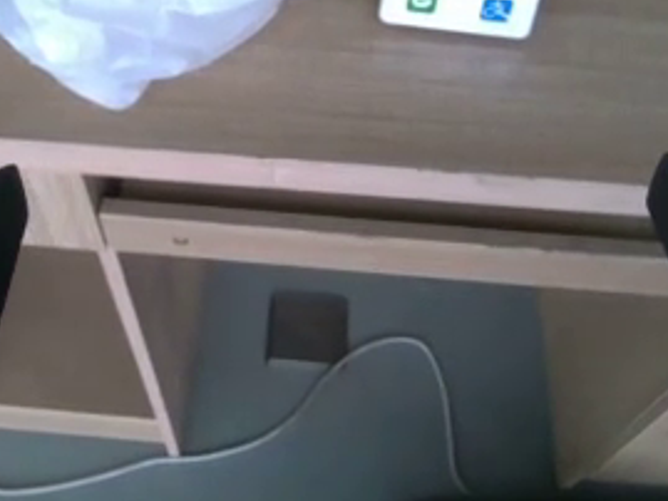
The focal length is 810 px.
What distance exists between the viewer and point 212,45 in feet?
1.39

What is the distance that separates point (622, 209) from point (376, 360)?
674 mm

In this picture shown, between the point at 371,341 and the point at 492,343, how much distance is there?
165 mm

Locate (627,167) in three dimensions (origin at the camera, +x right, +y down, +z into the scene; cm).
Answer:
(15.7, -4.5, 45.6)

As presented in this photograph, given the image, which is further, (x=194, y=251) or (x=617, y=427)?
(x=617, y=427)

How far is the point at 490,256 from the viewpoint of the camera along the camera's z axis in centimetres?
53.9

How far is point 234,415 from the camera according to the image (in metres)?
1.05

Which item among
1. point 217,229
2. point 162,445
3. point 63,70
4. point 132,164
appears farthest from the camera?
point 162,445

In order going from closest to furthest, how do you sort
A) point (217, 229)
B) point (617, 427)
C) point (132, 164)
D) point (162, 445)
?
point (132, 164), point (217, 229), point (617, 427), point (162, 445)

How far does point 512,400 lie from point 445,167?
714mm

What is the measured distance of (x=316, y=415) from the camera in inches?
41.81

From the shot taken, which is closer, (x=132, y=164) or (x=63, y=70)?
(x=63, y=70)

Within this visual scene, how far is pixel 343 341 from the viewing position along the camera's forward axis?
43.74 inches

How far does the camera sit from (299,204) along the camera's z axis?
1.760 ft

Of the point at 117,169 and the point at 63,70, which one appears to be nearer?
the point at 63,70

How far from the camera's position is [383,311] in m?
1.14

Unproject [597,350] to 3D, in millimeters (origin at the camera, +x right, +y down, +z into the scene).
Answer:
(286, 110, 932)

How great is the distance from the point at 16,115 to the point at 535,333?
0.86 metres

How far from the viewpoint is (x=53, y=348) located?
3.182 ft

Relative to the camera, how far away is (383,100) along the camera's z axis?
0.47 m

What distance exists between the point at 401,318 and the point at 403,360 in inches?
2.40

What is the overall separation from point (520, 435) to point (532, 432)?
17mm

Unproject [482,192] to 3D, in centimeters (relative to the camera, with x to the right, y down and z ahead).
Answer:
(8.0, -3.2, 45.4)
